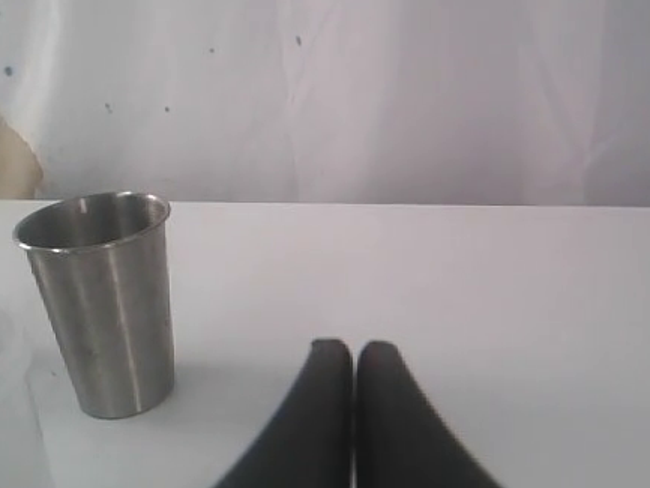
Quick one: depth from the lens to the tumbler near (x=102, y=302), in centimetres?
About 38.8 centimetres from the camera.
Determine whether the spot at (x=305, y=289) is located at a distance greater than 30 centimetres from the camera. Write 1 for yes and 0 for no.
1
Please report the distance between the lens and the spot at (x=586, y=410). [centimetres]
Estimated at 40.9 centimetres.
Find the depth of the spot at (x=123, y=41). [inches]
Roughly 33.0 inches from the viewpoint.
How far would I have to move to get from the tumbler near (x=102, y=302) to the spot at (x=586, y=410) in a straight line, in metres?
Just about 0.266 metres.
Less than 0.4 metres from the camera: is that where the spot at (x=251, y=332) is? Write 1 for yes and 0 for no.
0
